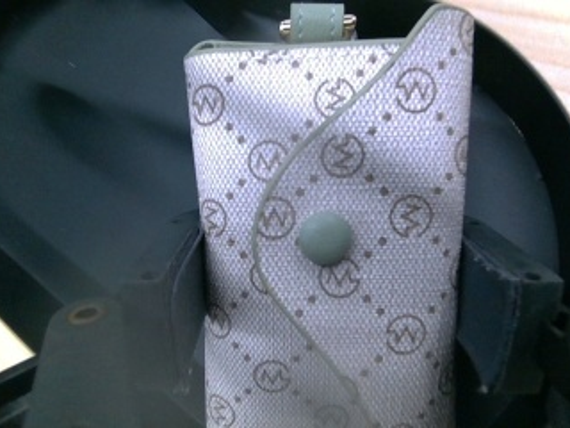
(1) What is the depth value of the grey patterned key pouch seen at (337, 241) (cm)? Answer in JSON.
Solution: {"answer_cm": 7.7}
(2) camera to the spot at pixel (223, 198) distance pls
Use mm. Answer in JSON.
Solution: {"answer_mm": 81}
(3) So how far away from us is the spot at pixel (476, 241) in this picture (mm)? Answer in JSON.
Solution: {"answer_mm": 83}
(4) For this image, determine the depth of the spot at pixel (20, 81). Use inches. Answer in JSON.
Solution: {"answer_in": 8.0}
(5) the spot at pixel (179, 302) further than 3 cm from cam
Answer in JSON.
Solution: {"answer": true}
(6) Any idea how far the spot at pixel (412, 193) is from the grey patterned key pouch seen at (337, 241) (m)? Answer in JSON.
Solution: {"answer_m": 0.017}
